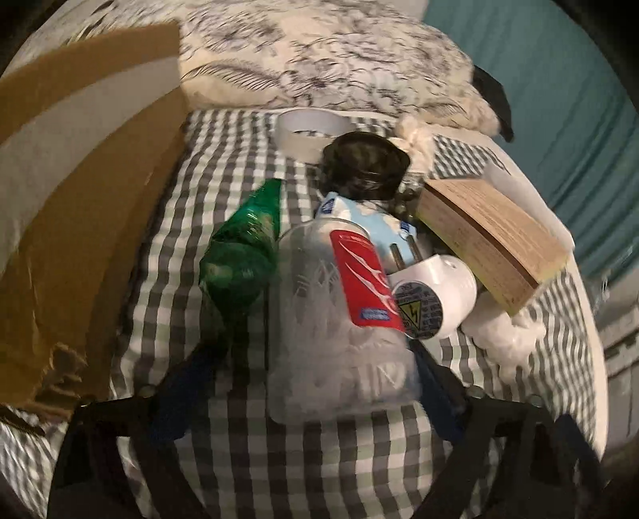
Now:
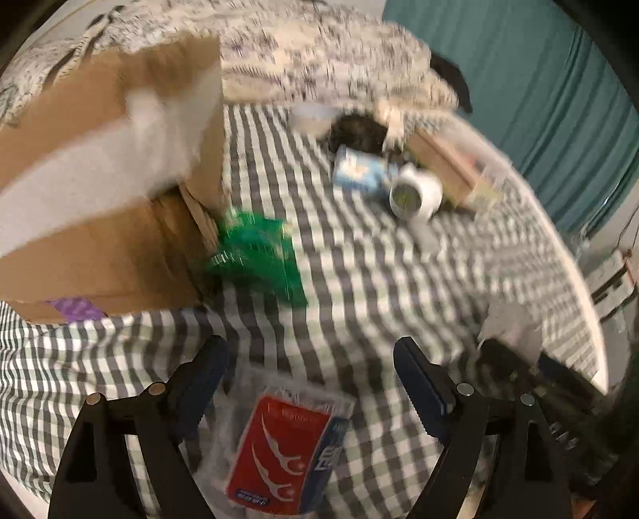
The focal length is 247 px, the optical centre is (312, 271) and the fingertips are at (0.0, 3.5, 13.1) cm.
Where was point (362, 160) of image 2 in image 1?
[357, 218]
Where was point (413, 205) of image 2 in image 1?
[428, 321]
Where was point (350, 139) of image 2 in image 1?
[350, 176]
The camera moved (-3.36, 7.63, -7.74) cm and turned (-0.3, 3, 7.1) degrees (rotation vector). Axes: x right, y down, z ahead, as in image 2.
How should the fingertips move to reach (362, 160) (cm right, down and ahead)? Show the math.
In image 1: (357, 218)
Lens distortion: too large to triangulate
Depth by eye ≈ 24.5 cm
Right of the camera ≈ 5.4 cm
Down from the camera ≈ -12.1 cm
Offset = (right, down, depth) − fingertips = (5.4, -12.1, 24.5) − (0.0, 3.5, 13.1) = (5.4, -15.6, 11.4) cm
Would the fingertips close on that exact spot? no
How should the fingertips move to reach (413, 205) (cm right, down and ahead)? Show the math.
In image 1: (428, 321)
Lens distortion: too large to triangulate
Depth by eye ≈ 20.0 cm
Right of the camera ≈ 8.9 cm
Down from the camera ≈ -5.9 cm
Offset = (right, down, depth) − fingertips = (8.9, -5.9, 20.0) − (0.0, 3.5, 13.1) = (8.9, -9.4, 6.9) cm
Would the fingertips close on that exact spot? no
